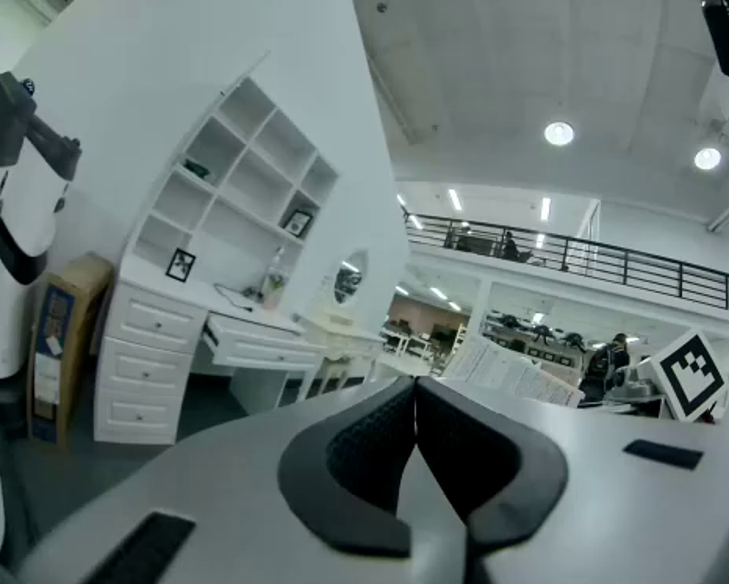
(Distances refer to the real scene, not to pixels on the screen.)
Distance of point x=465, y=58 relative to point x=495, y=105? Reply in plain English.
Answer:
As the crow flies, point x=495, y=105 to point x=465, y=58 is 114.1 cm.
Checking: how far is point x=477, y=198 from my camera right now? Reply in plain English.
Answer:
The estimated depth of point x=477, y=198 from the camera is 532.3 cm.
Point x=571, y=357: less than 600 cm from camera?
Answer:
yep
